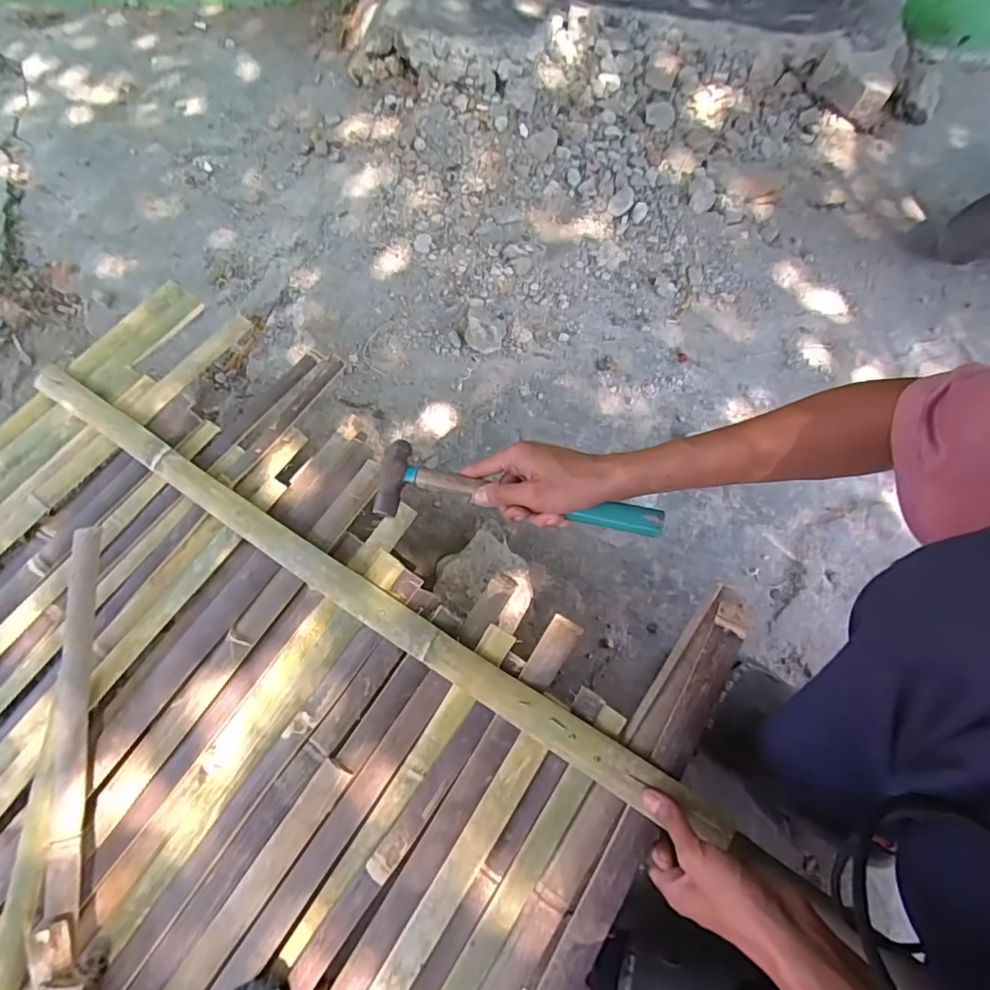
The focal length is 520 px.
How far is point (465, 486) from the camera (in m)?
0.501
